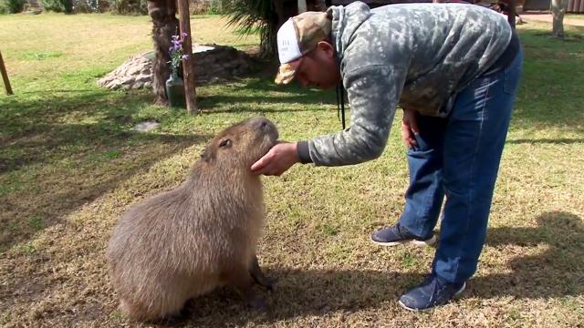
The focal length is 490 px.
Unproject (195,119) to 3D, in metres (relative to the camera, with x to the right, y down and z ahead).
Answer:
(-1.19, -0.55, 6.06)

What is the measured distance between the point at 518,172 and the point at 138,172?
3451mm

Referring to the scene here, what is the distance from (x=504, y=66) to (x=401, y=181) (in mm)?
2062

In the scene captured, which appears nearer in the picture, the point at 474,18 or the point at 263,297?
the point at 474,18

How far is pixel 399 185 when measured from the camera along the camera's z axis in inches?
164

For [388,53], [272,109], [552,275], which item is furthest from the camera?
[272,109]

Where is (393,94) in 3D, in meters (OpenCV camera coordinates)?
(0.43, -0.30, 2.09)

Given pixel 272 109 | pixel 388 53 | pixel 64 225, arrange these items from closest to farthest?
pixel 388 53, pixel 64 225, pixel 272 109

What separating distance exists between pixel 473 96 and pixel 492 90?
87mm

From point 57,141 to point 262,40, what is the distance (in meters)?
4.60

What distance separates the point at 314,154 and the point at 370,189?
196cm

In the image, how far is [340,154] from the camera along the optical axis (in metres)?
2.22

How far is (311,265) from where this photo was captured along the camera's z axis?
10.3ft

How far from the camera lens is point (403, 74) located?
2.11 metres

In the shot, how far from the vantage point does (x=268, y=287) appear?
9.58ft

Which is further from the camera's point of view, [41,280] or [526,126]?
[526,126]

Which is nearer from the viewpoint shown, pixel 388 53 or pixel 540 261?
pixel 388 53

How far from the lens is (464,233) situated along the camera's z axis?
101 inches

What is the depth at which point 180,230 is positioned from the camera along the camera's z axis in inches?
99.7

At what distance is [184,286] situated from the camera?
8.41 ft

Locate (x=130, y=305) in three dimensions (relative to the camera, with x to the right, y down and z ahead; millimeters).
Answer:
(-853, 747, 2574)

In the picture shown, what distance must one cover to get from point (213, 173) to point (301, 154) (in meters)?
0.56

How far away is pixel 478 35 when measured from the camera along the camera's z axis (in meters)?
2.20
